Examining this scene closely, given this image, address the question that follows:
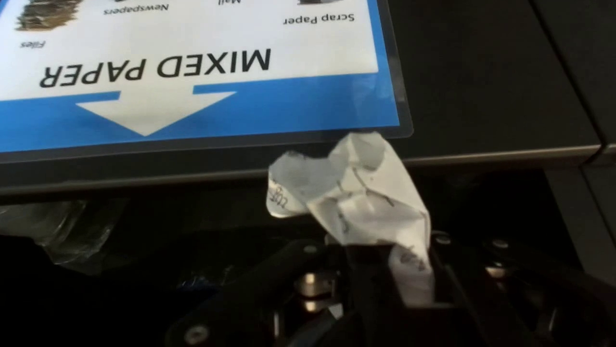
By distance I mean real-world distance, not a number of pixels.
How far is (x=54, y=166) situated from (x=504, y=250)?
221 mm

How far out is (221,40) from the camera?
0.756 ft

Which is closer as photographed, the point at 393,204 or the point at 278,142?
the point at 393,204

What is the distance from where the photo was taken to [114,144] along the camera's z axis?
0.648 ft

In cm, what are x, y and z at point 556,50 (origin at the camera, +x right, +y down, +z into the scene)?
(14.7, -7.4, 21.0)

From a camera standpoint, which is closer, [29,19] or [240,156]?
[240,156]

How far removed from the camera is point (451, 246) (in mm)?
119

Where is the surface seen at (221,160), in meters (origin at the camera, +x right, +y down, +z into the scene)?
(-0.047, -0.008, 0.189)

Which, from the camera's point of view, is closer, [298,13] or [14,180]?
[14,180]

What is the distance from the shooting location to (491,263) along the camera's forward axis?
0.12m

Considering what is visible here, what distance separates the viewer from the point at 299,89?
8.14 inches

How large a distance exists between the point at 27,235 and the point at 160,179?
206 mm

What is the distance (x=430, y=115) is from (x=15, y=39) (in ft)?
0.93

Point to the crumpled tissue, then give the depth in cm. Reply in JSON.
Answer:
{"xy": [365, 207], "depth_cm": 12.8}

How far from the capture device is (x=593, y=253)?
0.17 m

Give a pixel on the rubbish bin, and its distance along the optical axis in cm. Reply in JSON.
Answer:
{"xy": [481, 106], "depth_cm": 19.4}

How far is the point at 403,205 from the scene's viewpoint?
127mm

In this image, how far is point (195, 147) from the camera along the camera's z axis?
19.3 cm

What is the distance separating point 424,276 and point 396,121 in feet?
0.33
